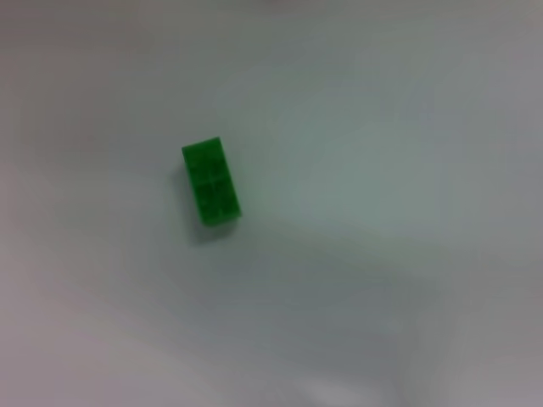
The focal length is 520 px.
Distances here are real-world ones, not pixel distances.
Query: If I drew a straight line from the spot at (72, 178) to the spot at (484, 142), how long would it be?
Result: 17 cm
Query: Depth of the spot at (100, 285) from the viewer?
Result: 21 cm
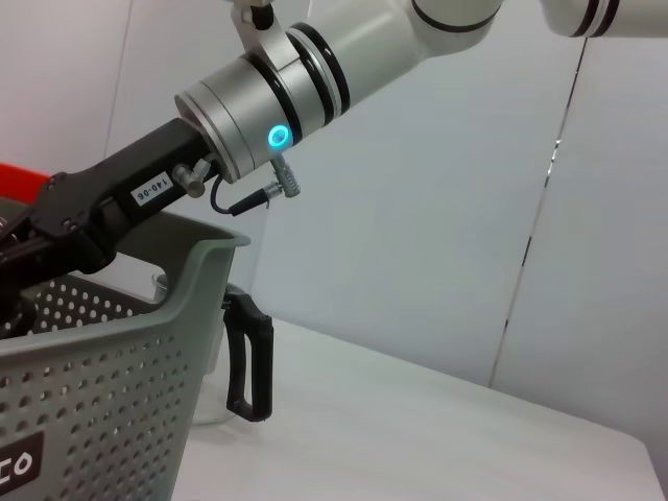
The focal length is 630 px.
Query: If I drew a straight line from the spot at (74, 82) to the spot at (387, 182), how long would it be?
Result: 48 cm
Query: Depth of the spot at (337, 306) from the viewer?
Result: 96 cm
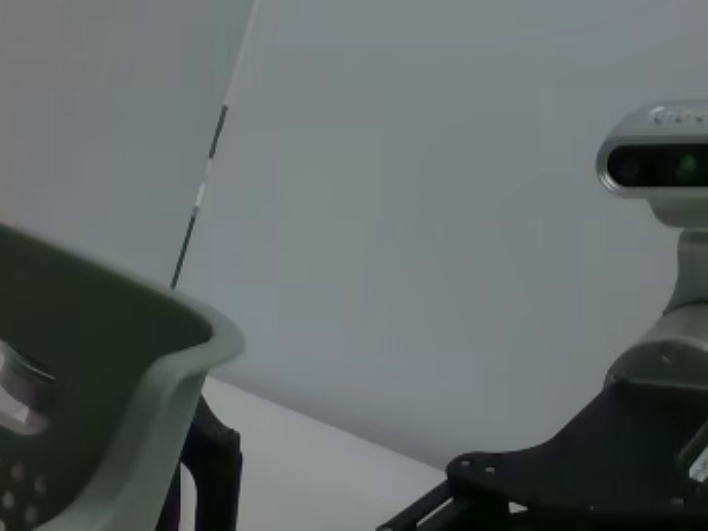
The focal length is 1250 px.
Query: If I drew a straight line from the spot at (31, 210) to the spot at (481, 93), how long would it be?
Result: 34 cm
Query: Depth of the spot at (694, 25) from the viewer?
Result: 86 cm
